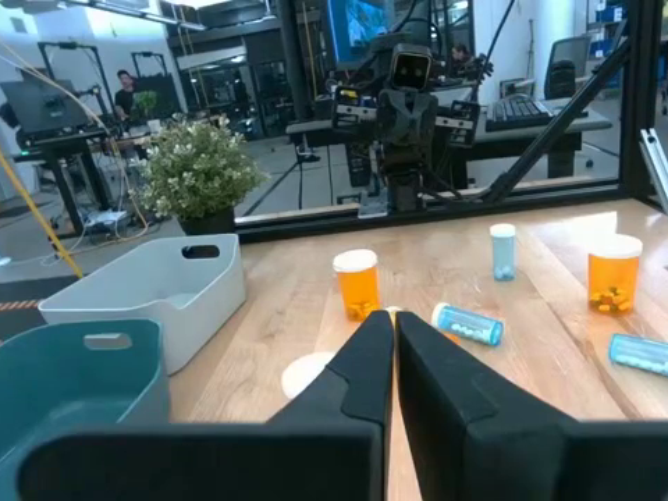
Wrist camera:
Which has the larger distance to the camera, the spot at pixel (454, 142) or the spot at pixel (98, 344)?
the spot at pixel (454, 142)
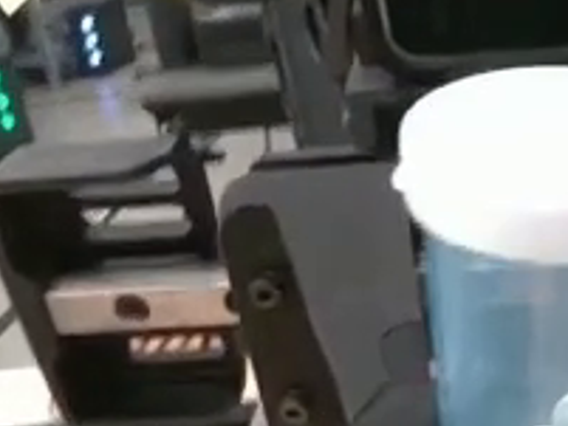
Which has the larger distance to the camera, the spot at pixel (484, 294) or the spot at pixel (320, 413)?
the spot at pixel (320, 413)
